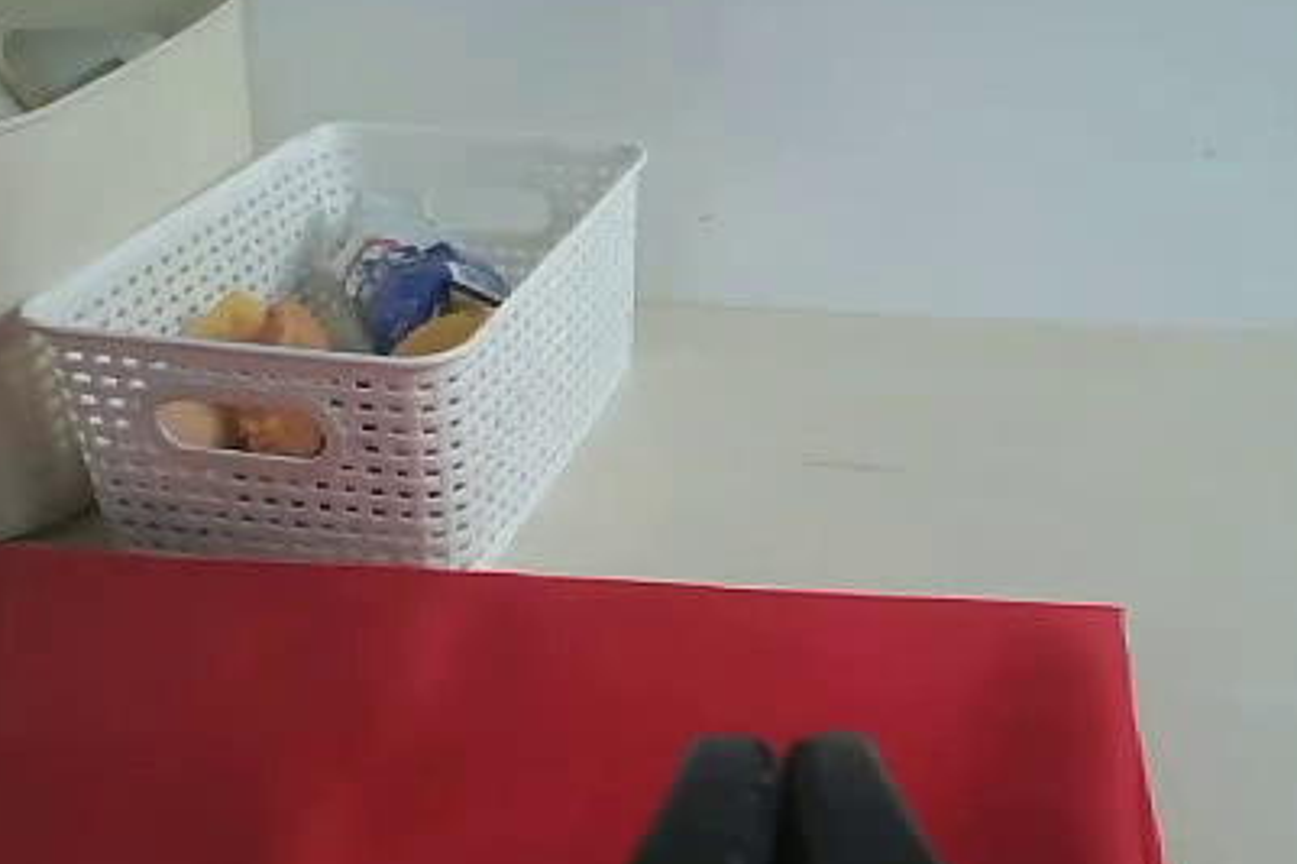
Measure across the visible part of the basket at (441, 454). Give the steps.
True size ≈ 22.3 cm
Edge pixels: (29, 324), (627, 359)
Size in pixels = √((627 − 29)² + (359 − 324)²) = 599 px
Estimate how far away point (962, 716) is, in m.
0.439
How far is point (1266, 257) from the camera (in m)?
0.673
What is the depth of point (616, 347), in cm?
63.2
